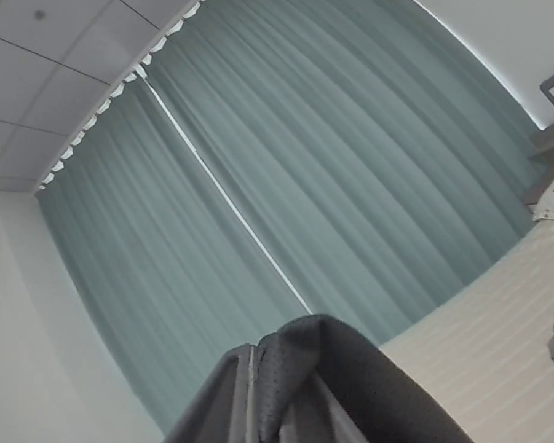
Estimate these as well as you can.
**What distance separates point column 188, row 116 from the camera?**
6.7 ft

**What distance separates point column 350, row 120 from the camera?**
5.8 ft

**What distance separates point column 488, row 70 from the camera?**
4.9 ft

**What distance separates point column 484, row 135 from the camera?**
5.1 ft

**What distance separates point column 109, row 349 from the camera?**
7.7 ft

**What distance separates point column 47, row 2 from the camera?**
4.2 ft

**how far point column 72, row 180 from point column 188, row 116**
4.2 ft

